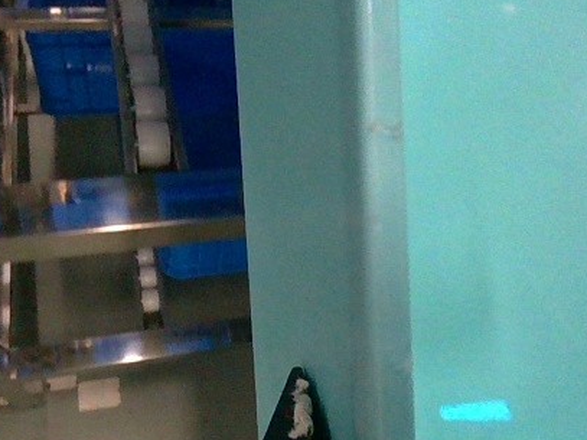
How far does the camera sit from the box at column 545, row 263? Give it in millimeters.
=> Close to 175mm.
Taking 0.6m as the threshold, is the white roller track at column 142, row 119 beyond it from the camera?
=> no
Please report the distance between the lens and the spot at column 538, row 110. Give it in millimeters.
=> The camera is 179mm from the spot at column 538, row 110.
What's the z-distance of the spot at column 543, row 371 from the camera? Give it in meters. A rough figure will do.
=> It's 0.17m away.
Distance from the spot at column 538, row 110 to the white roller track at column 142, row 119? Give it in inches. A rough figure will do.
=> They're about 11in apart.
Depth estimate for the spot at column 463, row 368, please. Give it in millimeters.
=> 163mm or so.
